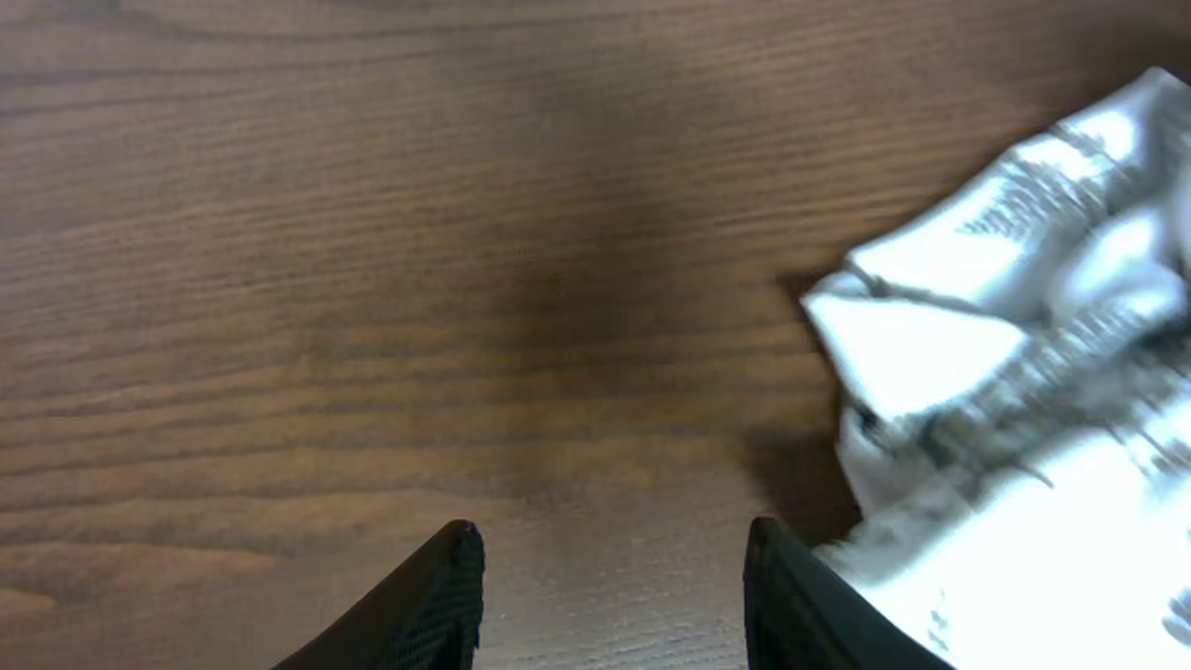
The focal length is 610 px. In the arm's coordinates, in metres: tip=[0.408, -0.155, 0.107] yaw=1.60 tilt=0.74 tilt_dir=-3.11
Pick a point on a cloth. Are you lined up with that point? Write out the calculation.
Cloth: at (998, 317)
Where the gripper would land if lowered straight down: (595, 530)
Gap right in the picture ≈ 0.142 m
Gap up in the picture ≈ 0.074 m
Picture right, in the arm's axes = (cos(yaw), sin(yaw)) = (cos(1.60), sin(1.60)) = (-0.029, 1.000)
Picture up, in the arm's axes = (-sin(yaw), cos(yaw)) = (-1.000, -0.029)
Move = gap right × picture right + gap up × picture up = 0.142 × (-0.029, 1.000) + 0.074 × (-1.000, -0.029) = (-0.078, 0.140) m
Goal = tip + move = (0.408, -0.155) + (-0.078, 0.140) = (0.330, -0.015) m
Distance to move = √((-0.078)² + 0.140²) = 0.160 m
Lined up (within 0.02 m)? 0.160 ≥ 0.02, so no
